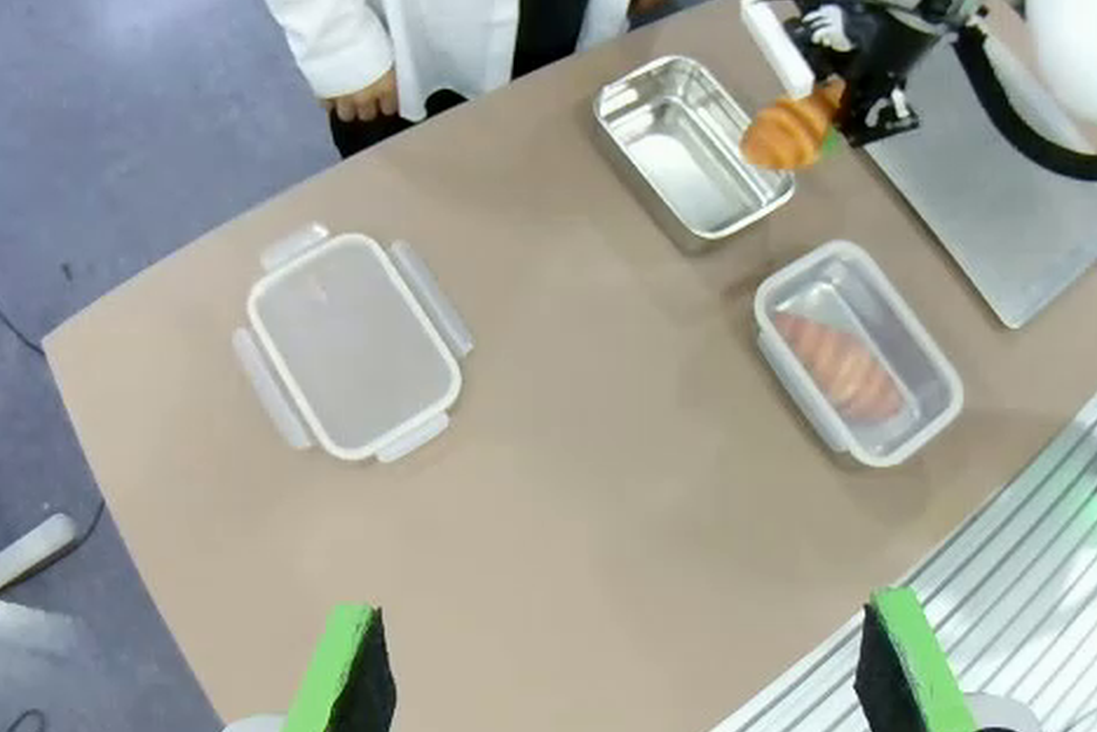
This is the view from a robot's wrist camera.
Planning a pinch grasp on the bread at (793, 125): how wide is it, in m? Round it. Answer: 0.06m
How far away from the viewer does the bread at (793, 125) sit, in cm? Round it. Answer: 64cm
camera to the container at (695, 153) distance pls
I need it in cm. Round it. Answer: 81cm
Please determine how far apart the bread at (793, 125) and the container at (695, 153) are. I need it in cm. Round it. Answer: 19cm
